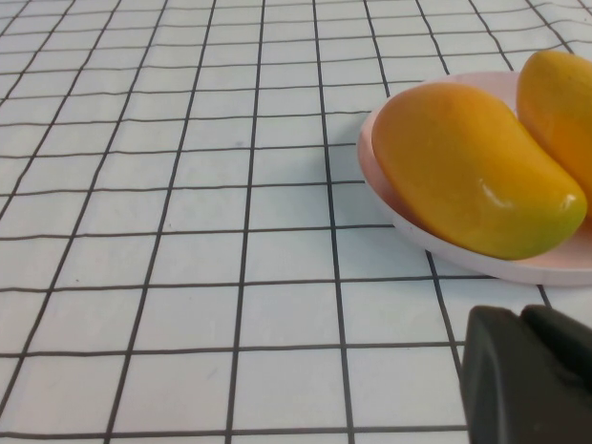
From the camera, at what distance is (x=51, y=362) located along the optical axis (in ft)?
0.863

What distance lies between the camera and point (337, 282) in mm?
290

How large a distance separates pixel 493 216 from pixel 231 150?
0.186 meters

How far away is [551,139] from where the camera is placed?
0.298 meters

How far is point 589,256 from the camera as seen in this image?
291 mm

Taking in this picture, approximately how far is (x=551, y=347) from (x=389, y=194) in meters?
0.219

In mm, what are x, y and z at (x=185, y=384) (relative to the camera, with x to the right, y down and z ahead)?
(-48, 71, 251)

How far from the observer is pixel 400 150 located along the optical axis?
0.959 feet

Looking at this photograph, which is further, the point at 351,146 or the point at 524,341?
the point at 351,146

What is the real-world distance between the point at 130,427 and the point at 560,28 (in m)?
0.460

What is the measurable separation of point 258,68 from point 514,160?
0.260 metres

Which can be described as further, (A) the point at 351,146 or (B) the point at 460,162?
(A) the point at 351,146

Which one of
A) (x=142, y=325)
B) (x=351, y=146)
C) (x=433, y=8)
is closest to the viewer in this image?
(x=142, y=325)

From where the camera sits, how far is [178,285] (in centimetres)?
29.5

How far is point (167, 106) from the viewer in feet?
1.404

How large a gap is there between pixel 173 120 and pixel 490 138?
0.232 m

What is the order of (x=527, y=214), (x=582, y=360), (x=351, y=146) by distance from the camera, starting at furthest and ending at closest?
(x=351, y=146)
(x=527, y=214)
(x=582, y=360)

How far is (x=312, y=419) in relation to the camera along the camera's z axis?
0.236 meters

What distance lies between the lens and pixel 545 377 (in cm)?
8.6

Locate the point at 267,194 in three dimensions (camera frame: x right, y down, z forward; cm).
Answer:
(-1.7, -1.7, 34.5)

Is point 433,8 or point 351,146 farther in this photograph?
point 433,8

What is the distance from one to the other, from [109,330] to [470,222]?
0.577ft

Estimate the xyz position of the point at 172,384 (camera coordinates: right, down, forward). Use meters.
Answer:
(-0.054, 0.071, 0.251)
